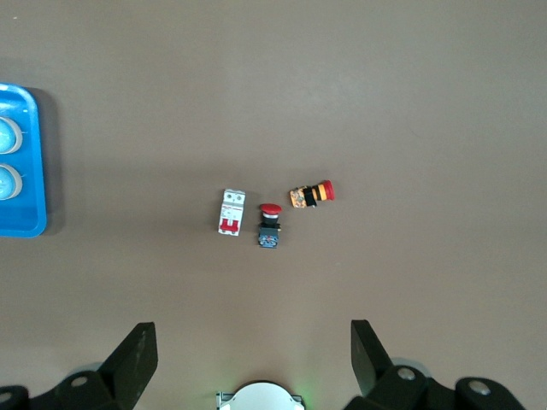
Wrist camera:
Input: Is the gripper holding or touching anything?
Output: No, the gripper's black fingers are open and not holding anything.
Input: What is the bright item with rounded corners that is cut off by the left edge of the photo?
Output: A blue plastic tray
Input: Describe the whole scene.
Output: Three small toy-like objects lie close together near the middle of a plain greyish-beige surface. Part of another item comes in from the left edge, and a gripper's two dark fingers show in the bottom corners, with a rounded white part between them.
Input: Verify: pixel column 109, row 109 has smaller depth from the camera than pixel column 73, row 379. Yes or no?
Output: no
